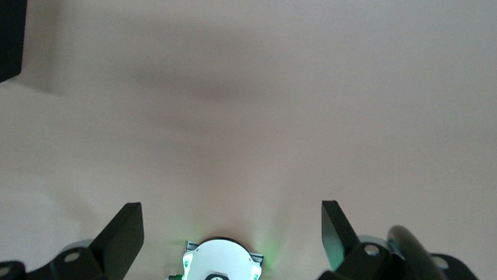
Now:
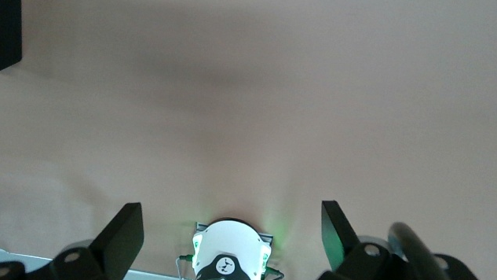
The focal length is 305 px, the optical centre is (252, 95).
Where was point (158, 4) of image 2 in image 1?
[161, 25]
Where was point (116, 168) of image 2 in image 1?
[108, 184]
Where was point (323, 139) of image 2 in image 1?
[315, 160]
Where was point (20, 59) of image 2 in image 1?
[19, 72]
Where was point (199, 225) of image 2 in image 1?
[189, 244]
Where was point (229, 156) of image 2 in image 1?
[223, 175]
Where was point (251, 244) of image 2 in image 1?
[242, 263]
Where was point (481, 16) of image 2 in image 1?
[463, 49]
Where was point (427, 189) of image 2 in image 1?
[414, 210]
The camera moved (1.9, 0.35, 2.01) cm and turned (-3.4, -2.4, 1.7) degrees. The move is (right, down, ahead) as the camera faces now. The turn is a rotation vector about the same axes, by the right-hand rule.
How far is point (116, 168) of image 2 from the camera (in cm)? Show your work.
Same point in image 1: (108, 184)
Lens distortion: small
With the camera's turn undone = (108, 184) rotated by (3.4, 2.4, -1.7) degrees = (128, 167)
Parallax in x = 128 − 116 = 12 px
Pixels from centre = 128 − 252 = -124 px
Depth = (focal length × move right − pixels from centre × move ahead) / parallax = (305 × 1.9 − (-124) × 2.01) / 12 = (579.5 − (-249.24)) / 12 = 828.74 / 12 = 69.1 cm
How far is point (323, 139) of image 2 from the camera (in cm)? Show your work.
Same point in image 1: (315, 160)
Lens distortion: small
With the camera's turn undone = (315, 160) rotated by (3.4, 2.4, -1.7) degrees = (329, 140)
Parallax in x = 329 − 323 = 6 px, too small to triangulate
Depth ≈ 60.7 cm
